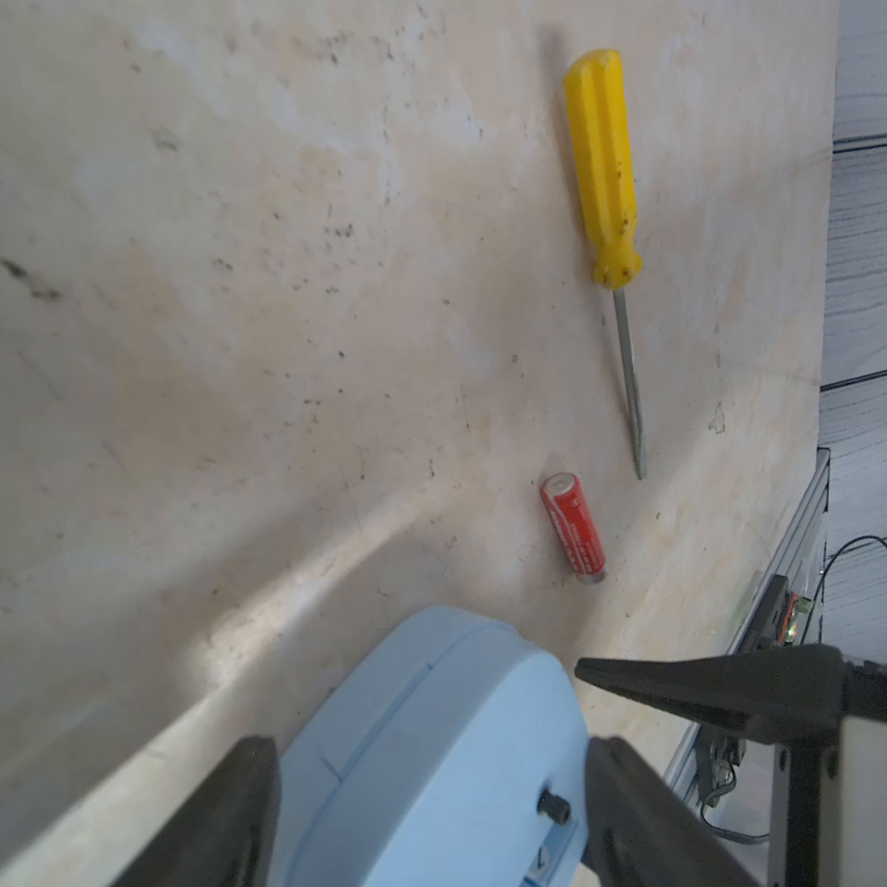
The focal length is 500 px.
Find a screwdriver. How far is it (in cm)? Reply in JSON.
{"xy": [605, 170], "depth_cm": 16.0}
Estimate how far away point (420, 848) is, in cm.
9.9
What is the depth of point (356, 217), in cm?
11.4
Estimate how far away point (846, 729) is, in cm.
13.6
